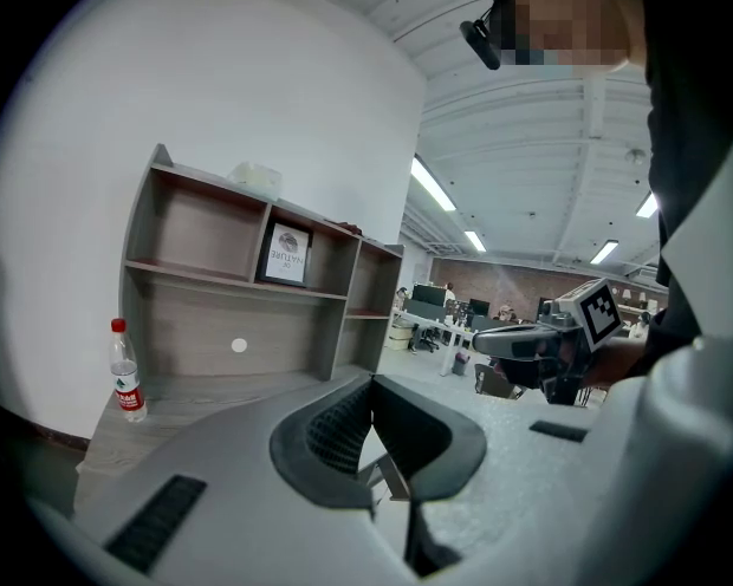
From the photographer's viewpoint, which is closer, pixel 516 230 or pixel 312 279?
pixel 312 279

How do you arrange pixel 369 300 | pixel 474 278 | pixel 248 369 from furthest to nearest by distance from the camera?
pixel 474 278 → pixel 369 300 → pixel 248 369

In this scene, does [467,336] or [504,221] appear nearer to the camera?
[467,336]

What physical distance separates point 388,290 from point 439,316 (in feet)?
6.903

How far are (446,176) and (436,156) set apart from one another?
43.3cm

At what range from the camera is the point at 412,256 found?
4726 millimetres

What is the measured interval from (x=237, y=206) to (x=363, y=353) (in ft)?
2.598

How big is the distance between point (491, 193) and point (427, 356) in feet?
9.862

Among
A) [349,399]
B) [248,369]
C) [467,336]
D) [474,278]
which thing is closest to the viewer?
[349,399]

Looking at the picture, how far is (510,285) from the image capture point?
12.723ft

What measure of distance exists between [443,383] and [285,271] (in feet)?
8.075

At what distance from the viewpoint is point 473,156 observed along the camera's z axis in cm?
164.9

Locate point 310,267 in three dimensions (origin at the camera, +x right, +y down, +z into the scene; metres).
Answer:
(-0.205, -0.093, 0.631)

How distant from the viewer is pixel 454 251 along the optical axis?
4.650 m

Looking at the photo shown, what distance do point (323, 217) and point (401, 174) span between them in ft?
1.847

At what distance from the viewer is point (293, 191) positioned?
0.530m

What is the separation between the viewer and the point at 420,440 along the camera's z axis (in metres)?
0.067

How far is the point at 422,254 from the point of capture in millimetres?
4995

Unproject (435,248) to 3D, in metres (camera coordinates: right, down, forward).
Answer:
(1.962, -1.257, 4.786)

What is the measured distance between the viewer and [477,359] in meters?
3.199

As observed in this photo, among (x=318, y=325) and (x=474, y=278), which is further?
(x=474, y=278)

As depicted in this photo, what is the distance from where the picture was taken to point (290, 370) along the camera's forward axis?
64.4cm

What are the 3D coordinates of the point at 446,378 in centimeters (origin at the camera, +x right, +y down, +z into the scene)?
(115.6, 125.1, 232.8)
